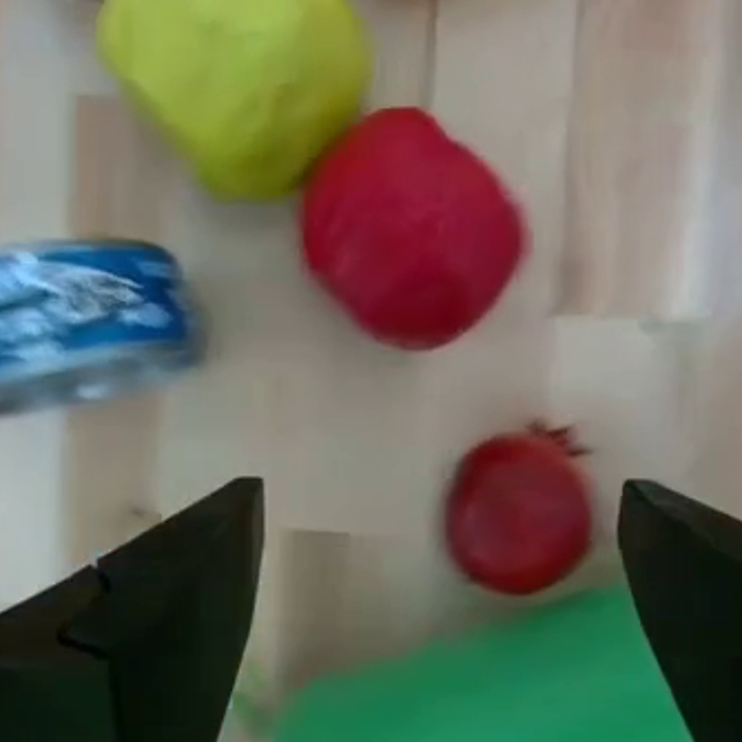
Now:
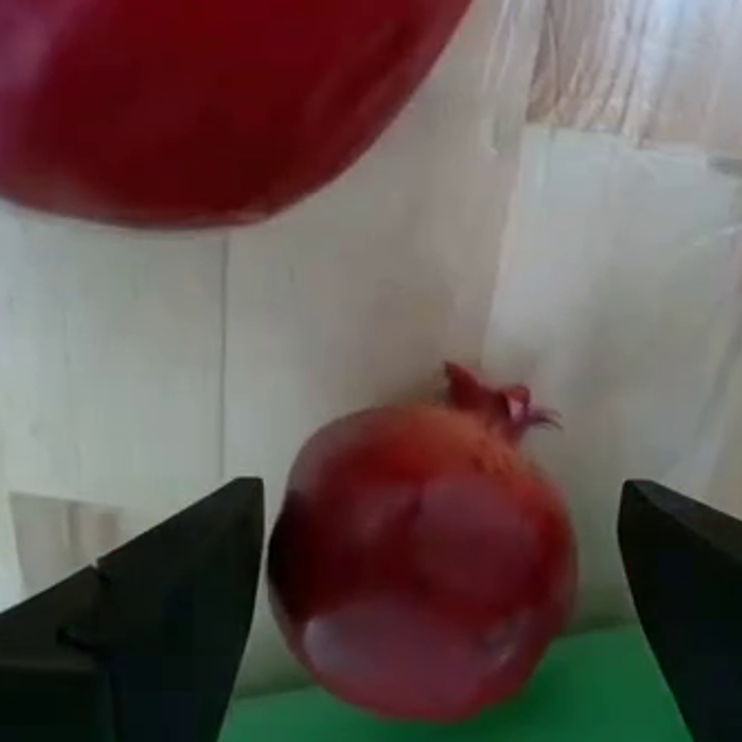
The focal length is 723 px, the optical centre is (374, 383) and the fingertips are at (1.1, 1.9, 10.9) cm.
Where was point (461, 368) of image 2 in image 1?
[536, 421]
